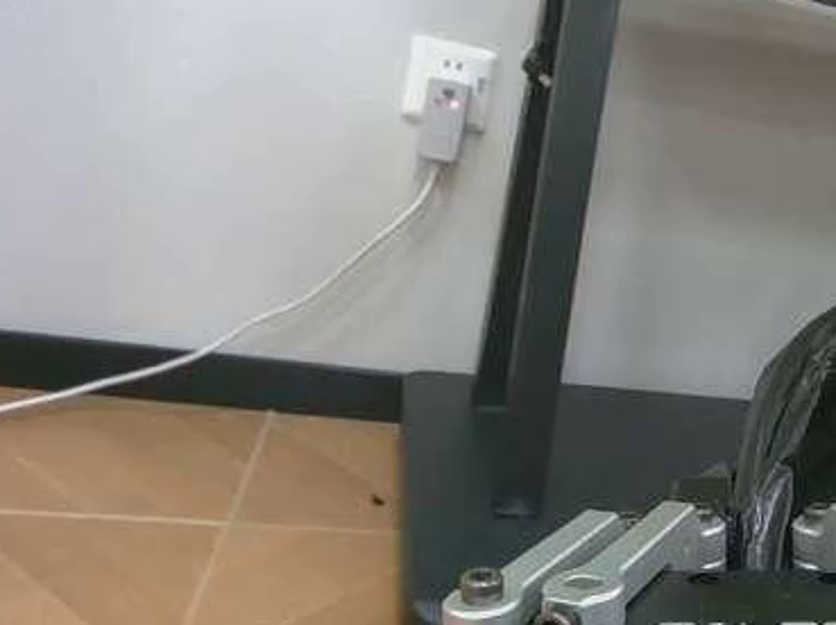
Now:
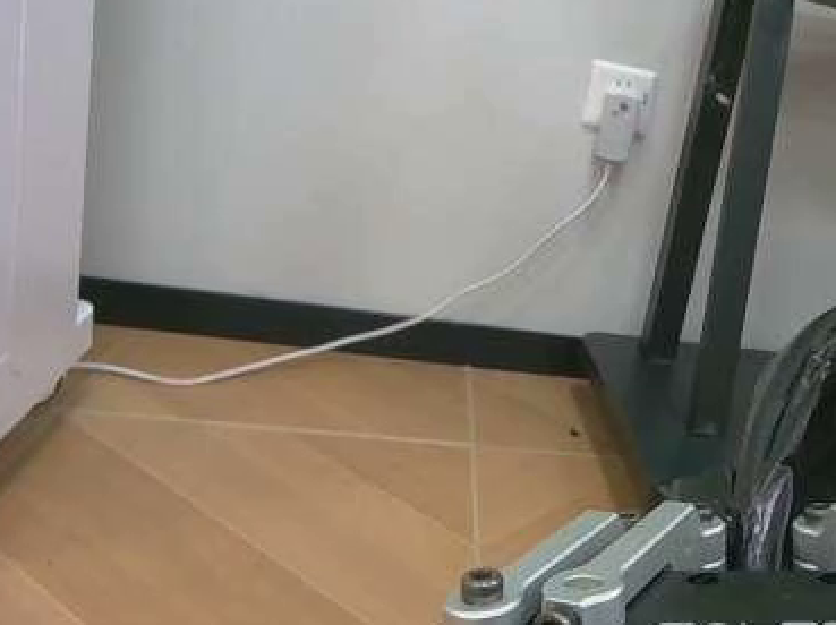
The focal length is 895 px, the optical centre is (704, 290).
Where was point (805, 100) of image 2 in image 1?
[685, 87]
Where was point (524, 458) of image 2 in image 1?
[294, 539]
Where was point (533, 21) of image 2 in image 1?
out of view
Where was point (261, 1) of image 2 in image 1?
out of view
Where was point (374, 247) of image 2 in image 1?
[143, 267]
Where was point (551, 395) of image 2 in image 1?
[366, 448]
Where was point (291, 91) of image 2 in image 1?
[15, 71]
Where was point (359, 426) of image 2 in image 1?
[75, 501]
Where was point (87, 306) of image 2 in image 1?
out of view
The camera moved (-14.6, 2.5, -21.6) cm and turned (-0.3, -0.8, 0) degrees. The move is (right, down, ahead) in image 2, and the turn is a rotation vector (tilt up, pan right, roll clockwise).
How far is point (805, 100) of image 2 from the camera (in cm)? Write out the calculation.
In image 1: (685, 87)
Lens distortion: small
Corrected for the turn = (685, 87) rotated by (0.3, 0.8, 0) degrees = (697, 82)
Disparity in x = 697 − 805 = -108 px
Pixels from centre = 697 − 704 = -7 px
Depth = (focal length × move right − pixels from centre × move ahead) / disparity = (895 × (-14.6) − (-7) × (-21.6)) / (-108) = (-13067 − 151.2) / (-108) = -13218.2 / (-108) = 122.4 cm
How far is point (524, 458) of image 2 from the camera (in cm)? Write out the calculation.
In image 1: (294, 539)
Lens distortion: small
Corrected for the turn = (294, 539) rotated by (0.3, 0.8, 0) degrees = (310, 532)
Disparity in x = 310 − 524 = -214 px
Pixels from centre = 310 − 704 = -394 px
Depth = (focal length × move right − pixels from centre × move ahead) / disparity = (895 × (-14.6) − (-394) × (-21.6)) / (-214) = (-13067 − 8510.4) / (-214) = -21577.4 / (-214) = 100.8 cm
